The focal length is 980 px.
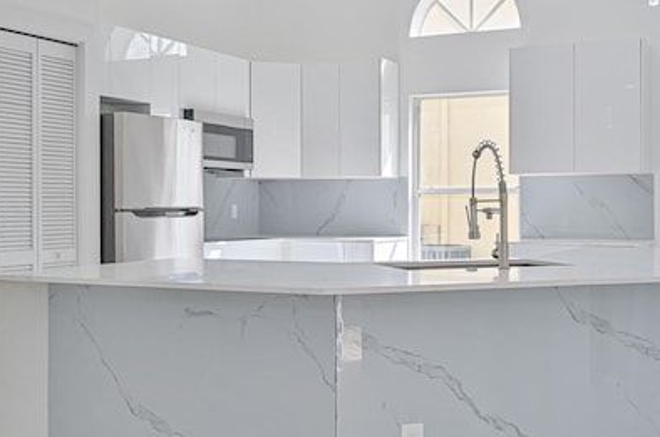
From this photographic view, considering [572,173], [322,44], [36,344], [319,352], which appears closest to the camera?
[319,352]

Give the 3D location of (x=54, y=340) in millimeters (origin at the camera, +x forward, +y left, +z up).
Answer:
(3384, 929, -414)

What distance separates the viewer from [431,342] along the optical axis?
2.93 m

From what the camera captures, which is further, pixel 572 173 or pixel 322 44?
pixel 322 44

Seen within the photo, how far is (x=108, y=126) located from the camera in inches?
197

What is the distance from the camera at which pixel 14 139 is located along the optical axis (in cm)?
451

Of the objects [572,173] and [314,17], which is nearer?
[572,173]

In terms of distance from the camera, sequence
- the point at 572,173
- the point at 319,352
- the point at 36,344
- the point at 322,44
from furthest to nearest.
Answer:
the point at 322,44 → the point at 572,173 → the point at 36,344 → the point at 319,352

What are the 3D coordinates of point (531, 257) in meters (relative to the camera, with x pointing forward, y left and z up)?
(3.87, -0.81, -0.15)

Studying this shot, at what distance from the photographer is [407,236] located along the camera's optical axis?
678 cm

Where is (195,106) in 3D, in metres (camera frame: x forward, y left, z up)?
(5.91, 0.80, 0.67)

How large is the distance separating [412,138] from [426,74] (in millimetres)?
447

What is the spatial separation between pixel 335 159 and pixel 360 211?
512 mm

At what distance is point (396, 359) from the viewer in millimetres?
2886

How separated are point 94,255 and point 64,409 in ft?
5.52

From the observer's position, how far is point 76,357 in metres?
3.33

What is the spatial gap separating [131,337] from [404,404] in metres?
0.93

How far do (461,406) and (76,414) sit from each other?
1.30m

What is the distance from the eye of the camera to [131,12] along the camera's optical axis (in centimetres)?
605

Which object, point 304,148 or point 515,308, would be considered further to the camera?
point 304,148

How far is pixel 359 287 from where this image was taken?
8.68 ft

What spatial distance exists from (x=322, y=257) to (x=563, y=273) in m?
3.68

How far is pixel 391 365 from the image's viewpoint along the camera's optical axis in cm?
288
